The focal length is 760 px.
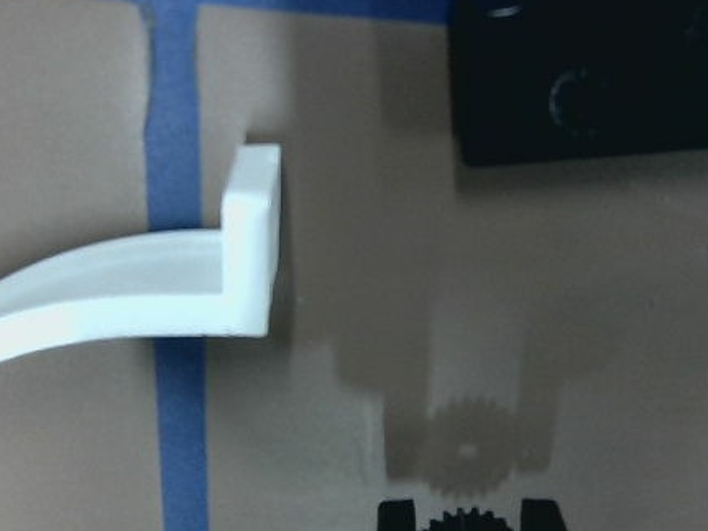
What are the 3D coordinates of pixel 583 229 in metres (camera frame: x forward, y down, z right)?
(0.140, -0.007, 0.043)

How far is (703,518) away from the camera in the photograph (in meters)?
0.17

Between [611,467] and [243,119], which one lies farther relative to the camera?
[611,467]

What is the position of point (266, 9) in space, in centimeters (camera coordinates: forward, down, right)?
(12.7, -4.2, -1.4)

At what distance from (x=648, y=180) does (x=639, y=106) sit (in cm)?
2.0

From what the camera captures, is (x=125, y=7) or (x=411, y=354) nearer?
(x=125, y=7)

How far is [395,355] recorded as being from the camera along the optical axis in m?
0.15

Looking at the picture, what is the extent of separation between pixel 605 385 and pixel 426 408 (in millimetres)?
37

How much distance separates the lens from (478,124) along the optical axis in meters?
0.12

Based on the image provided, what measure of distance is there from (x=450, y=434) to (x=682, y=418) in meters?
0.05

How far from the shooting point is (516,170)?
0.14 meters

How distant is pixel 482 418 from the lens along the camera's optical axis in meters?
0.16

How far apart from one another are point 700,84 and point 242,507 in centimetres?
12.4

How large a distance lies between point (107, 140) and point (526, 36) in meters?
0.07

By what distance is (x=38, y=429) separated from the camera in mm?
159

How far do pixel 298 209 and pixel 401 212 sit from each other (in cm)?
1.9

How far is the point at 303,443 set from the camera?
160 millimetres

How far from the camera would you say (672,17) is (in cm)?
11.6

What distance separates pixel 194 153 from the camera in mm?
137

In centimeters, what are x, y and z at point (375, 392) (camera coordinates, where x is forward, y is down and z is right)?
(15.5, 2.6, 0.4)
